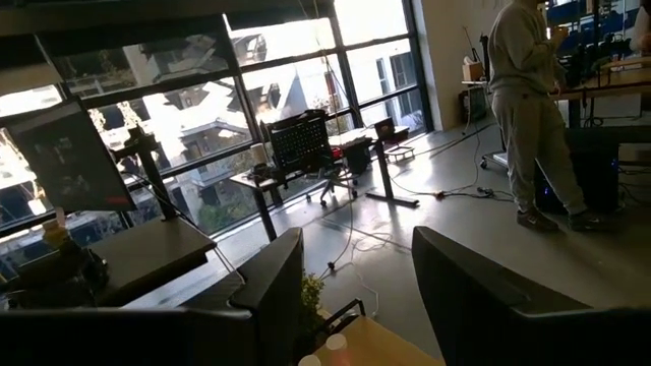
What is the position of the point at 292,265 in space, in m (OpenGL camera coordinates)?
(-0.010, -0.021, -0.082)

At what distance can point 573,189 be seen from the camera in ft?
7.31

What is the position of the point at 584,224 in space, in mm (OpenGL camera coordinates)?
(1727, -277, -2232)

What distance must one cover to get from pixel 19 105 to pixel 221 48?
5.860ft

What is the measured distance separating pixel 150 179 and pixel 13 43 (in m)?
2.36

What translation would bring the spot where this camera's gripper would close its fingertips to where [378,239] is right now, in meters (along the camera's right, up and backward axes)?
(0.391, -0.456, -2.704)

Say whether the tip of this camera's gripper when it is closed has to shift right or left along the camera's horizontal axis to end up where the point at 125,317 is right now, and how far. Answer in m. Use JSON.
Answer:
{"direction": "left", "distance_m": 0.032}

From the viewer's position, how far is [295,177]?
8.075 ft

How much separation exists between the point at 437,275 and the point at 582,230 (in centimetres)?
270.6

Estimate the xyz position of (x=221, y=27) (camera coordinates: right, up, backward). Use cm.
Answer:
(-117.0, 164.9, -346.5)

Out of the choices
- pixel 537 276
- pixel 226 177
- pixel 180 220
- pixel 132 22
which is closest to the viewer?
pixel 180 220

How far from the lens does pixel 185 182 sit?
11.447ft

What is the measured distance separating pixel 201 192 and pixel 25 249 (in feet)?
4.92

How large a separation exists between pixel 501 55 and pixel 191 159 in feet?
9.83

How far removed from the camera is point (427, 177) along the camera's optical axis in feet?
12.41

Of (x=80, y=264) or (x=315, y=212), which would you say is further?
(x=315, y=212)

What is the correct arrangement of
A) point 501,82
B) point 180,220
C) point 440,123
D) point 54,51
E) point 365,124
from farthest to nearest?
point 440,123, point 365,124, point 54,51, point 501,82, point 180,220

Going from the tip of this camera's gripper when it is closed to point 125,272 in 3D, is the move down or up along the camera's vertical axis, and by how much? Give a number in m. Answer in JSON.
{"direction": "down", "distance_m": 0.244}

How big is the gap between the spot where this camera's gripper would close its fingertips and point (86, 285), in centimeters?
44.5

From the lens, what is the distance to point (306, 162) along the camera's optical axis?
2.48 metres

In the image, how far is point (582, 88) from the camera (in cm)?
231.4

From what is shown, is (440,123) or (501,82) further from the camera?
(440,123)

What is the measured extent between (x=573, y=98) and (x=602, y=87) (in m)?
0.17

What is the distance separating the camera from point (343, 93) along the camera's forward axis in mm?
4562

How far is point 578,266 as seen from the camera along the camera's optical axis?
1902 millimetres

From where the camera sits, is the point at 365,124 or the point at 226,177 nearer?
the point at 226,177

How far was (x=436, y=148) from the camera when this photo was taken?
4.71 meters
